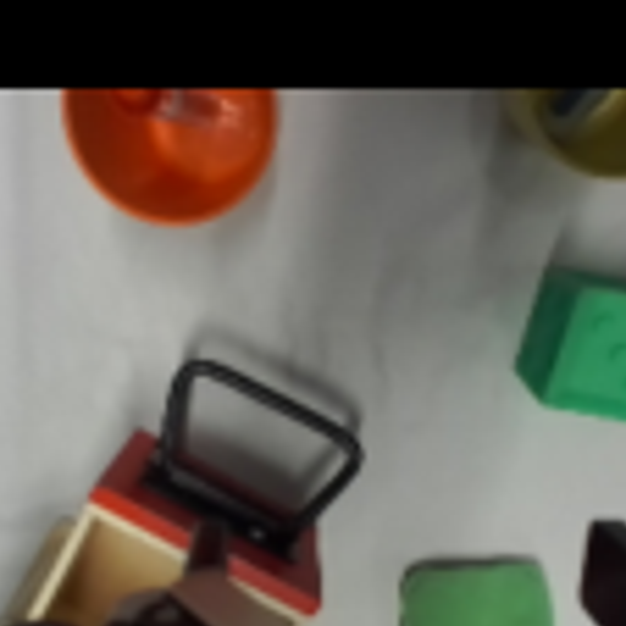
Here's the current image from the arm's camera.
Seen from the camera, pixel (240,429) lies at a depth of 36.4 cm.
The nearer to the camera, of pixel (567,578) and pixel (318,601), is pixel (318,601).
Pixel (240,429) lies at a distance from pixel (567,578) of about 20.8 cm.
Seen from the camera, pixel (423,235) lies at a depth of 34.3 cm.
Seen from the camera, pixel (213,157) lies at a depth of 33.8 cm.
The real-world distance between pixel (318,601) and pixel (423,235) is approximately 18.4 cm.
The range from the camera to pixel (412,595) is 36.2 cm.
